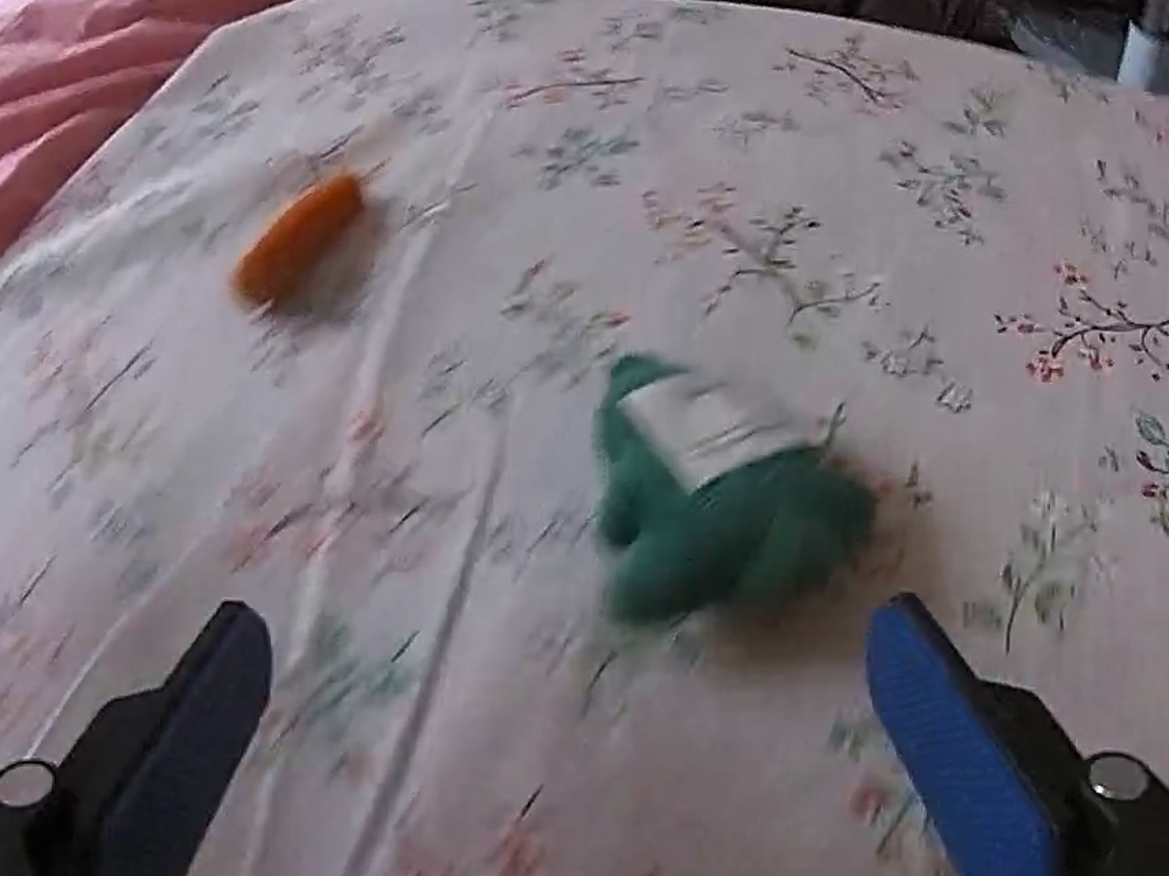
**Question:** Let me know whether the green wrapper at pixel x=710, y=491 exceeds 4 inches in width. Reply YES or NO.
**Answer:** NO

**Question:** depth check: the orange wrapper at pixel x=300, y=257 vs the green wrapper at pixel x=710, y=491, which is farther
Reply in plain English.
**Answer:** Measured from the camera, the farther of the orange wrapper at pixel x=300, y=257 and the green wrapper at pixel x=710, y=491 is the orange wrapper.

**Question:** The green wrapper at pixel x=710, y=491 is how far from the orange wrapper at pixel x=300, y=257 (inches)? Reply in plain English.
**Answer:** distance from the orange wrapper at pixel x=300, y=257 to the green wrapper at pixel x=710, y=491 is roughly 6.3 inches

